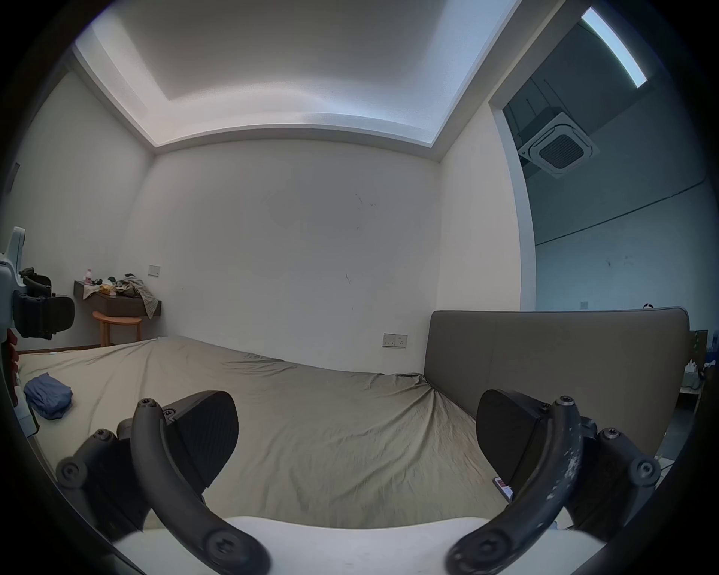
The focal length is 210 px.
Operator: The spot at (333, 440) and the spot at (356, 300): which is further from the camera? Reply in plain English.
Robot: Ranking the spot at (333, 440) and the spot at (356, 300) by depth, the farther comes out as the spot at (356, 300).
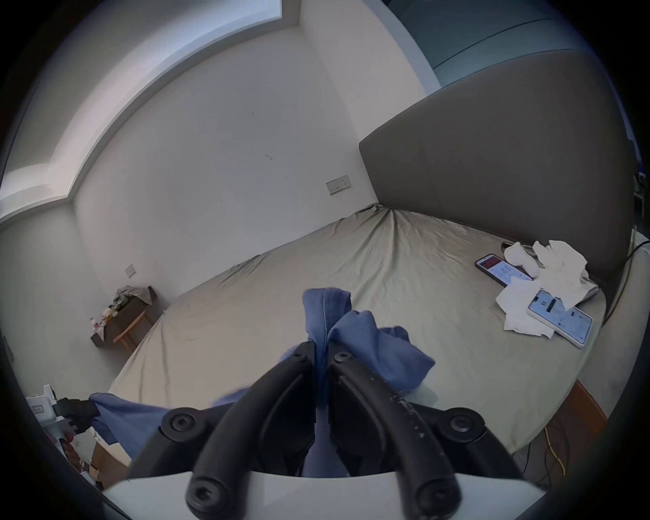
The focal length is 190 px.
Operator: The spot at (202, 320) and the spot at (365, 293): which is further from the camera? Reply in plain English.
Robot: Ranking the spot at (202, 320) and the spot at (365, 293) by depth, the farther comes out as the spot at (202, 320).
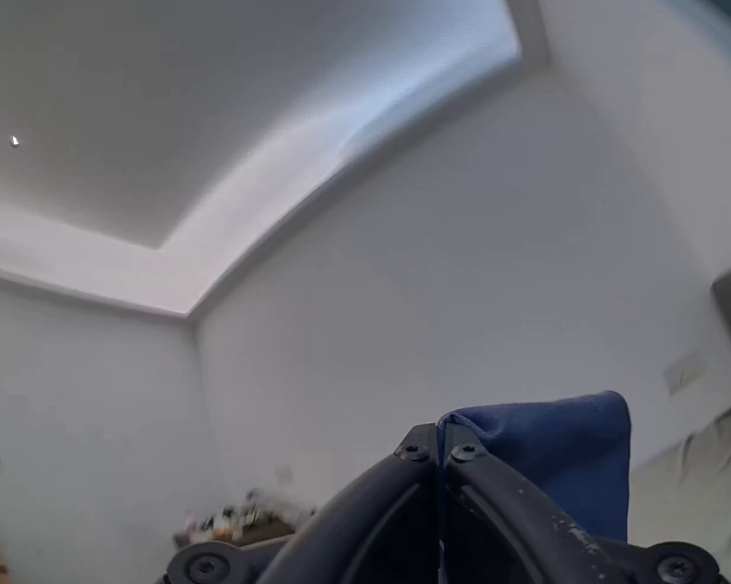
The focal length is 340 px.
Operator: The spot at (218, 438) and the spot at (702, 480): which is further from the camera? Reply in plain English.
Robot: Ranking the spot at (218, 438) and the spot at (702, 480) by depth, the farther comes out as the spot at (218, 438).
